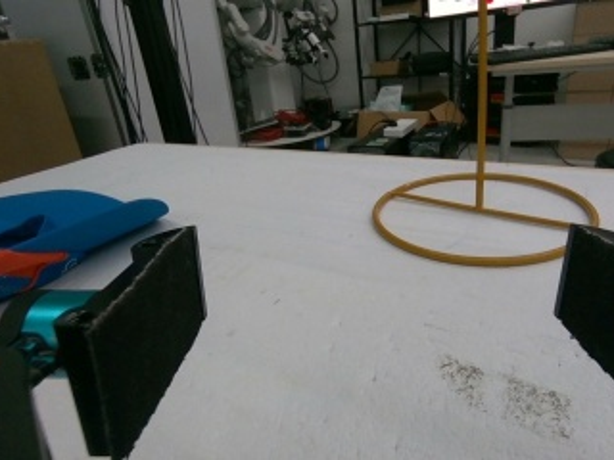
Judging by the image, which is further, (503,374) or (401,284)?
(401,284)

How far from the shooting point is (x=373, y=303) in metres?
0.225

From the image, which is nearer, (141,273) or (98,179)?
(141,273)

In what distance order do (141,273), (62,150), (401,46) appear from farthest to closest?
(401,46), (62,150), (141,273)

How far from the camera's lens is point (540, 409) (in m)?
0.149

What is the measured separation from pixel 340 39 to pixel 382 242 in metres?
3.155

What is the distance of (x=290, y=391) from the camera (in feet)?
0.580

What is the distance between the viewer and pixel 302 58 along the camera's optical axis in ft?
9.529

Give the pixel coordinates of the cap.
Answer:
[23,234]

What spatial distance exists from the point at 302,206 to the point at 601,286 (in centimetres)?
29.6

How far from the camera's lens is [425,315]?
0.687 feet

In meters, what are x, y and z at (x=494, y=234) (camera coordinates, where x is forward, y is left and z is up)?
(0.274, -0.127, -0.003)

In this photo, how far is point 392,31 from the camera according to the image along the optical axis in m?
2.997

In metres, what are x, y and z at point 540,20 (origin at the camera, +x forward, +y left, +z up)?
(2.390, -1.398, 1.261)

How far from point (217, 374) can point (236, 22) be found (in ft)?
8.975

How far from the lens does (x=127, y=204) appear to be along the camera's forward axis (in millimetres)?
323

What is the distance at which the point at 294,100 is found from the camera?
3271 mm

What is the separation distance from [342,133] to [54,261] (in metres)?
3.196
